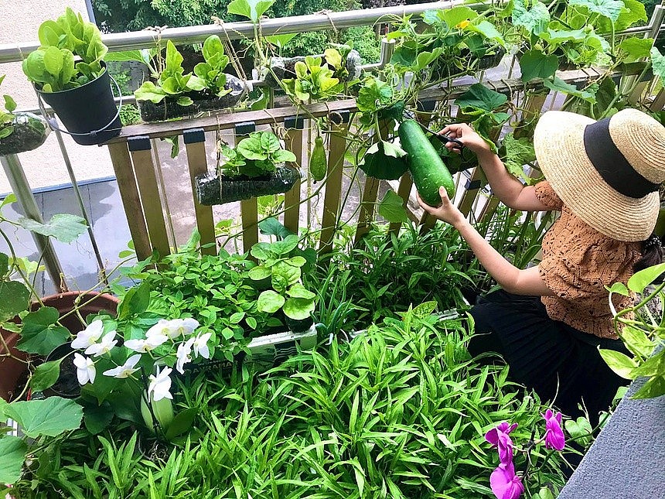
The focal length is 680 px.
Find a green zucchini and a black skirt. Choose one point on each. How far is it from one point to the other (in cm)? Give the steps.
Green zucchini: at (424, 164), depth ~ 171.4 cm
Black skirt: at (546, 352), depth ~ 183.1 cm
Difference in the image plane ~ 60.0 cm
Depth difference = 183.1 - 171.4 = 11.7 cm
Total distance = sqrt(difference in the image plane**2 + depth difference**2) = sqrt(60.0**2 + 11.7**2) = 61.1 cm
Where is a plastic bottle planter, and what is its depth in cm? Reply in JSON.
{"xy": [195, 107], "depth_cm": 164.8}
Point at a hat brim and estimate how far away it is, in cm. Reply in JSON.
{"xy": [588, 180], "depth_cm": 156.5}
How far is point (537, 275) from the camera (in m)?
1.673
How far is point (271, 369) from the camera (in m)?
1.787
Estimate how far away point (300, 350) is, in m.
1.840
